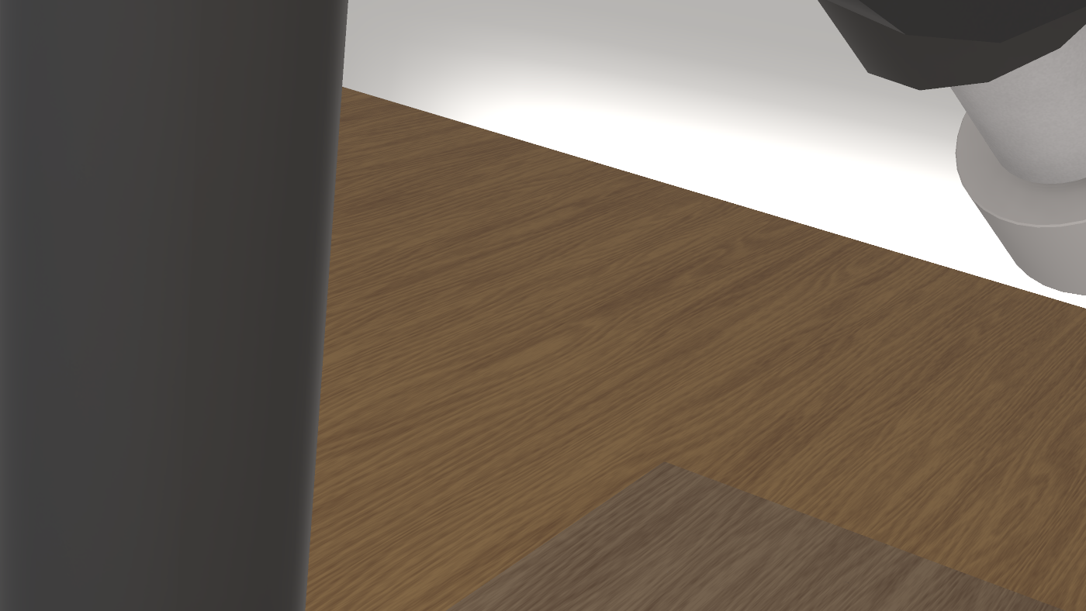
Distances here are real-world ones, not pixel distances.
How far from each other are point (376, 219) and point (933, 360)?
136.3 cm

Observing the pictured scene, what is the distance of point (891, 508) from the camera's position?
316.8 cm

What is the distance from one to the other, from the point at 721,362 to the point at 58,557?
3350mm

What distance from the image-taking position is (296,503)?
0.444m

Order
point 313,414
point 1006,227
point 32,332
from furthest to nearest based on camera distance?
point 1006,227 > point 313,414 > point 32,332

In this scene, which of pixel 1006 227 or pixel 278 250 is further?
pixel 1006 227

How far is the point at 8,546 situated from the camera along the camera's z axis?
0.436m

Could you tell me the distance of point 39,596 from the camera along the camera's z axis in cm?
43.0

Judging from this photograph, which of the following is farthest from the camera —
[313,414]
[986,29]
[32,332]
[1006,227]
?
[1006,227]

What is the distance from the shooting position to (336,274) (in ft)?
12.699

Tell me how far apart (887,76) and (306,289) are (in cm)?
15.2

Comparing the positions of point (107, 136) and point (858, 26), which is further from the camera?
point (858, 26)

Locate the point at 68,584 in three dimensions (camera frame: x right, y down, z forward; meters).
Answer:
(-0.114, 0.067, 0.426)

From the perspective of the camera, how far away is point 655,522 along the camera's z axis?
1.003 meters

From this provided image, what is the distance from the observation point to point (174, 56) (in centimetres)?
37.9

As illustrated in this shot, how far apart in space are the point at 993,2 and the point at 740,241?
4.281 metres

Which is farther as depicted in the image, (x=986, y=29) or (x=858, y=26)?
(x=858, y=26)

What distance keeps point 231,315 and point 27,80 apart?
0.226 feet

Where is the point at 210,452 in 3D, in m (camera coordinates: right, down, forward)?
(-0.078, 0.035, 0.416)

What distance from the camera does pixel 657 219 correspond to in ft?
15.412

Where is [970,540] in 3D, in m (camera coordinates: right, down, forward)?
(0.748, 0.411, 3.093)

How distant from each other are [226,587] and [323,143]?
0.112 meters

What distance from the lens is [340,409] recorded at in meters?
3.184
